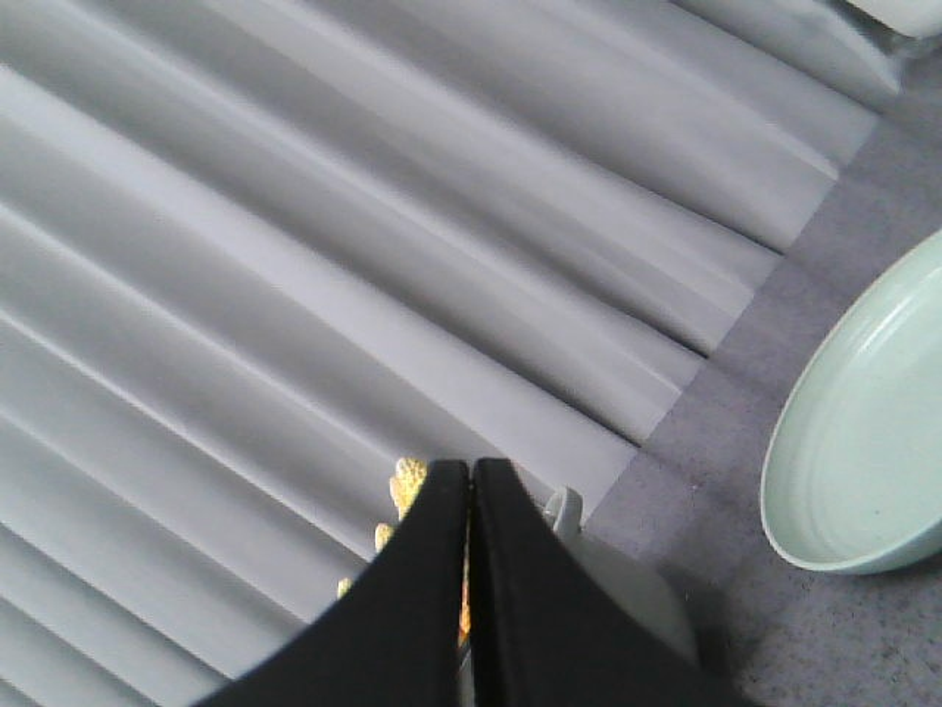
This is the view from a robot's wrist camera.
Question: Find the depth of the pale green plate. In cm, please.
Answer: 37.8

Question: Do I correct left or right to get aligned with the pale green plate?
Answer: right

